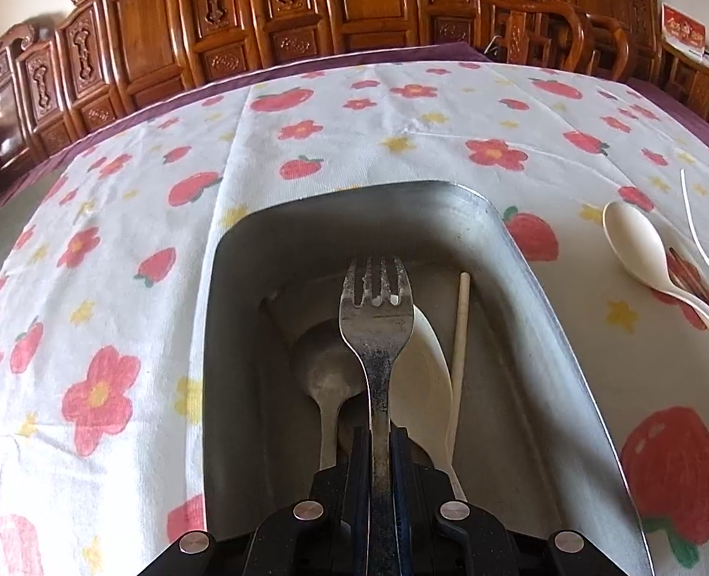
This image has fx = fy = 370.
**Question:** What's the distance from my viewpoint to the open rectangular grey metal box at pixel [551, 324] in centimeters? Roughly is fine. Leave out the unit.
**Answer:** 11

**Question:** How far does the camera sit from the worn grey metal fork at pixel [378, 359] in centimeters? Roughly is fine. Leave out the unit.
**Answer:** 13

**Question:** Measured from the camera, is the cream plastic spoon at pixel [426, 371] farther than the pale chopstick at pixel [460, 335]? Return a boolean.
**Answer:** false

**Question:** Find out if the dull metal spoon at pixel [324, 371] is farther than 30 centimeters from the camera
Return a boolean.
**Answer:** false

